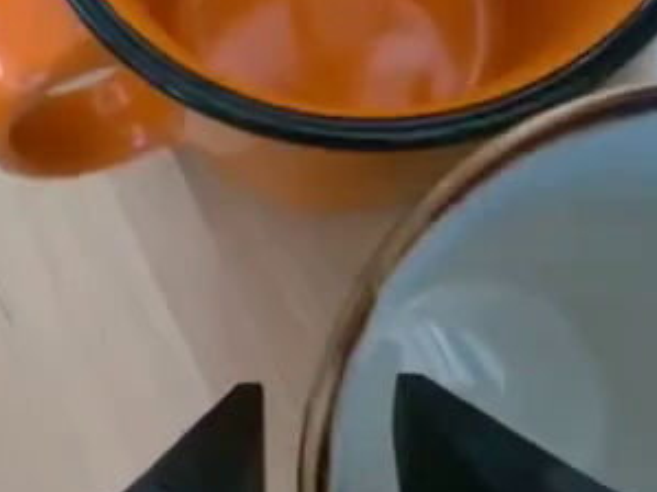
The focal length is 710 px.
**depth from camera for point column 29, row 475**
Somewhere near 32.2 cm.

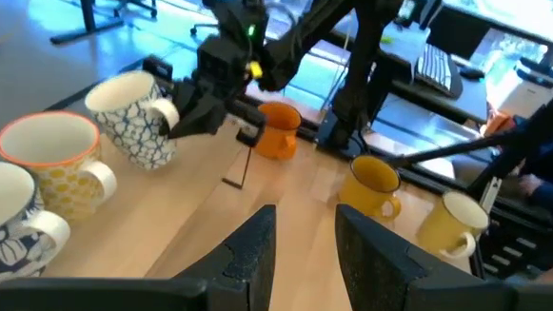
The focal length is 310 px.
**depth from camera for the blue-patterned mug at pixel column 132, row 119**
Somewhere near 35.2 cm.

